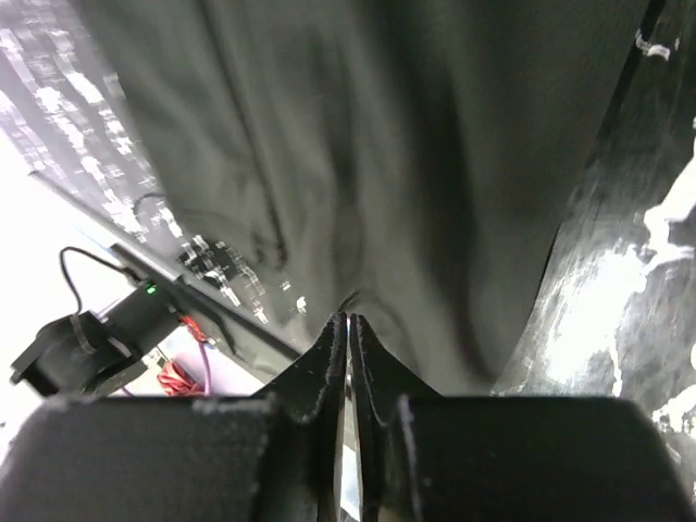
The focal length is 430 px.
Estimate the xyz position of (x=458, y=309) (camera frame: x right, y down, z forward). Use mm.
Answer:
(43, 18, 172)

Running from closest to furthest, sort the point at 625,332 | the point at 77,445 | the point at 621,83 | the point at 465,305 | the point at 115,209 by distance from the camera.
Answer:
the point at 77,445
the point at 621,83
the point at 625,332
the point at 465,305
the point at 115,209

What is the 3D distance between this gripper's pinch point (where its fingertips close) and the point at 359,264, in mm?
51

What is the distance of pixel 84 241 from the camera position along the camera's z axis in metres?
0.609

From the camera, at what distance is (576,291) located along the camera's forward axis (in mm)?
134

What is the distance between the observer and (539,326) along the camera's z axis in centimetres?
15.5

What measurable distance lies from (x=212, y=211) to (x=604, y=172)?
214mm

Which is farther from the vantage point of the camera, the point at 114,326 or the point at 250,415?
the point at 114,326

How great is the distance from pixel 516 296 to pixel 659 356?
0.046 meters

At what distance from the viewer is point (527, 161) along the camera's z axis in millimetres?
113

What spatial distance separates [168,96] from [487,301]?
177 mm

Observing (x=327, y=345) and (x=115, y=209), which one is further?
(x=115, y=209)

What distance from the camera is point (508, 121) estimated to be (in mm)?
108

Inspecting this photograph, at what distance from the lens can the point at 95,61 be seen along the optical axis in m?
0.232

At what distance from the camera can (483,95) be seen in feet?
0.352

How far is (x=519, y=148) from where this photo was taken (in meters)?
0.112

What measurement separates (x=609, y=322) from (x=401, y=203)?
7.7 centimetres

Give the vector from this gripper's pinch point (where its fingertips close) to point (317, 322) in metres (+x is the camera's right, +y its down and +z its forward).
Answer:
(-0.021, 0.017, 0.127)

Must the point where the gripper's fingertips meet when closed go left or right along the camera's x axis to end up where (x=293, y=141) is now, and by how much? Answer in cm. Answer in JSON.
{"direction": "left", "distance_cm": 2.1}

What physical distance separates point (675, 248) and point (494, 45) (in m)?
0.068

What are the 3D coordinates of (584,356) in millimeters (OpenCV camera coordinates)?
(83, 32, 151)

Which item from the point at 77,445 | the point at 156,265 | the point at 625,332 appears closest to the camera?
the point at 77,445

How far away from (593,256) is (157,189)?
0.933 feet

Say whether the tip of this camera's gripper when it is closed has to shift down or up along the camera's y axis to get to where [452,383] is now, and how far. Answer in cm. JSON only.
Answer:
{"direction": "down", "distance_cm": 3.8}

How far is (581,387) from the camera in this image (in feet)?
0.533

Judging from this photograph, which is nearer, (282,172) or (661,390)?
(661,390)

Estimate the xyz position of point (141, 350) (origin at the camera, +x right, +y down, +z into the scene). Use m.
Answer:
(-0.222, 0.090, 0.447)
